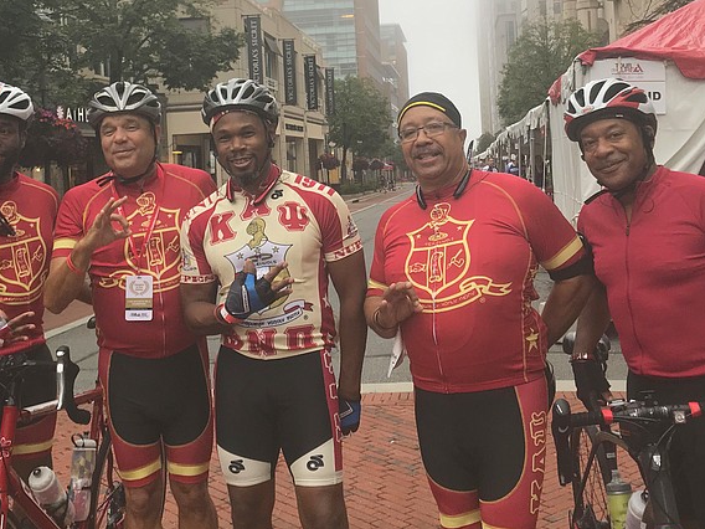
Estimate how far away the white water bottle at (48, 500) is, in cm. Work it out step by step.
Opposite edges: (34, 469), (68, 527)
Physical span ≈ 28.2 cm
Span in the image = √((68 − 34)² + (527 − 469)²) = 67 px
Focal length ≈ 810 px
Depth = focal length × physical span / span in the image = 810 × 28.2 / 67 = 340.9 cm
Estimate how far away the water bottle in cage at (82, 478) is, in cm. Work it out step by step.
Opposite edges: (86, 436), (78, 522)
Physical span ≈ 39.6 cm
Span in the image = √((86 − 78)² + (522 − 436)²) = 86 px
Depth = focal length × physical span / span in the image = 810 × 39.6 / 86 = 373.0 cm
